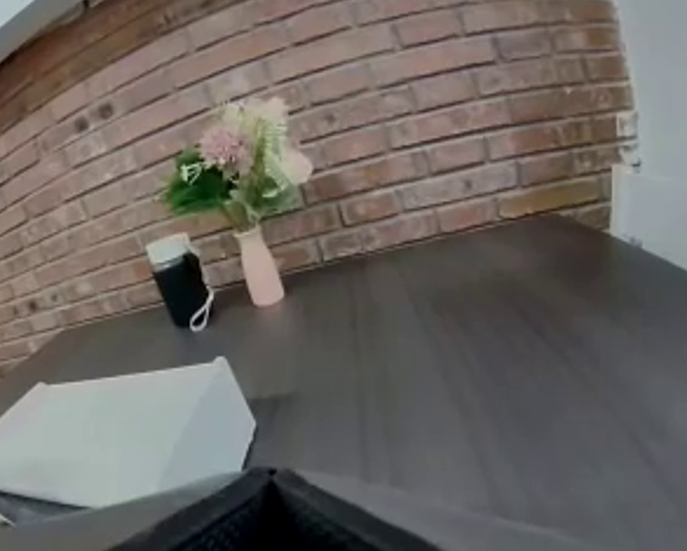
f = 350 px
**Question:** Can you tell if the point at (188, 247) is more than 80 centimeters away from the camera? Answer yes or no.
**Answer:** no

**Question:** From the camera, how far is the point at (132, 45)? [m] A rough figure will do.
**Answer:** 0.55 meters

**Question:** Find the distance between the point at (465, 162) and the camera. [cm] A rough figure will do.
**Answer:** 65 centimeters

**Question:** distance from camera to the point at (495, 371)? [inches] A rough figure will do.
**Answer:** 12 inches

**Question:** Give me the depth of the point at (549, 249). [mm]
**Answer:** 524 millimeters

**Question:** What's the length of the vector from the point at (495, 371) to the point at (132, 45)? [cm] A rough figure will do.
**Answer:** 80 centimeters

